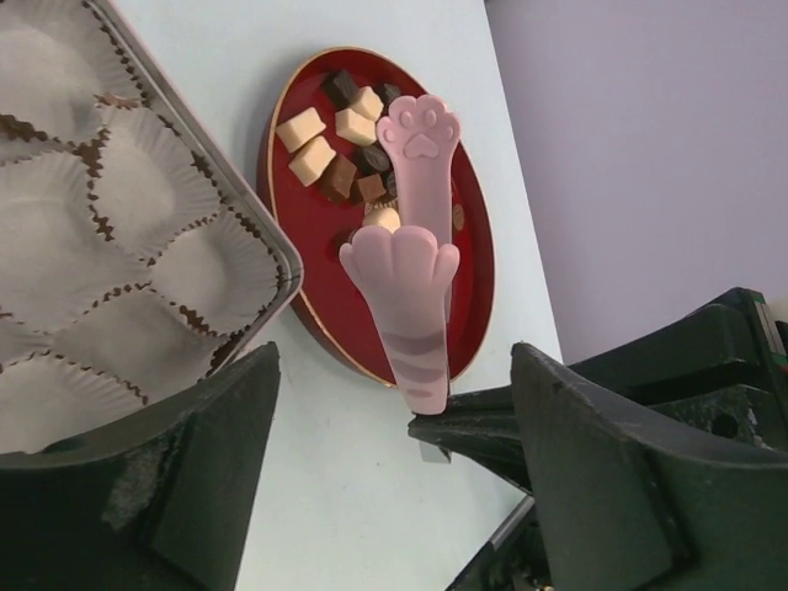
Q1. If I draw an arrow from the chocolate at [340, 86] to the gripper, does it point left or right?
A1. Right

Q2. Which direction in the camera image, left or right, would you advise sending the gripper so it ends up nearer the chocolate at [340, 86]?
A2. Left

